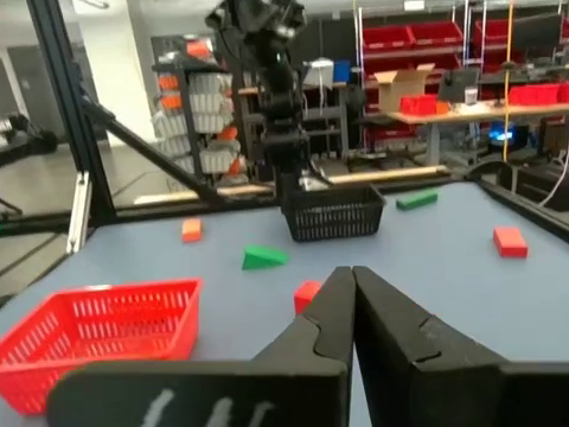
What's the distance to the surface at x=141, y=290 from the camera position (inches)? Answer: 14.8
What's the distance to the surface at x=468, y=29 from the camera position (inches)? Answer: 153.0
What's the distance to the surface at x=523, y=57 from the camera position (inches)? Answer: 141.1
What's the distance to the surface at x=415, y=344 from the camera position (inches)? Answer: 2.4
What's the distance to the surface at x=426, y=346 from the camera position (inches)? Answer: 2.3
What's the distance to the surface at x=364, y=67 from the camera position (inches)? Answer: 151.1
